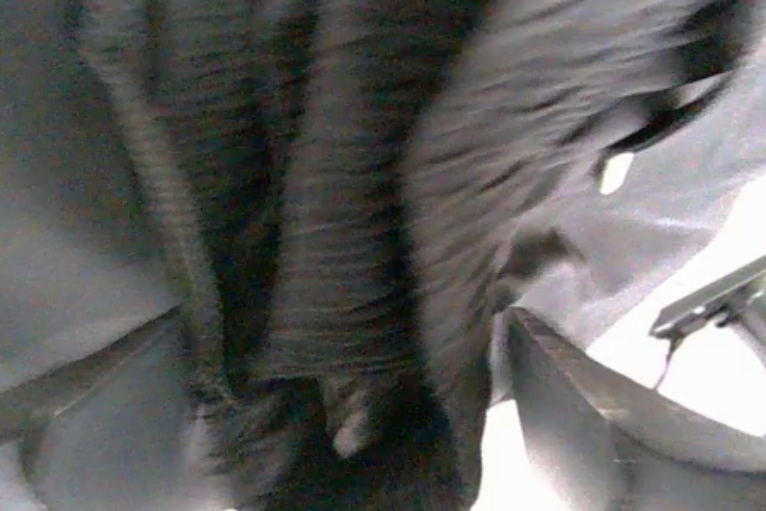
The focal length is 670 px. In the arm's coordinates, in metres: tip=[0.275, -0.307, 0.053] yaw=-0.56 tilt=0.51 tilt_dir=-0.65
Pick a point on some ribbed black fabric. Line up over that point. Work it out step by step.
Ribbed black fabric: pixel (353, 171)
Where the gripper would land: (349, 320)
Gap right in the image ≈ 0.005 m
Gap up in the image ≈ 0.043 m
Image right, in the arm's axes = (cos(yaw), sin(yaw)) = (cos(-0.56), sin(-0.56)) = (0.847, -0.531)
Image up, in the arm's axes = (-sin(yaw), cos(yaw)) = (0.531, 0.847)
Move = gap right * image right + gap up * image up = 0.005 * (0.847, -0.531) + 0.043 * (0.531, 0.847) = (0.027, 0.034) m
Target = tip + move = (0.275, -0.307) + (0.027, 0.034) = (0.302, -0.273) m
Length of the move = sqrt(0.027^2 + 0.034^2) = 0.043 m
Lined up already (within 0.02 m)? 0.043 >= 0.02, so no
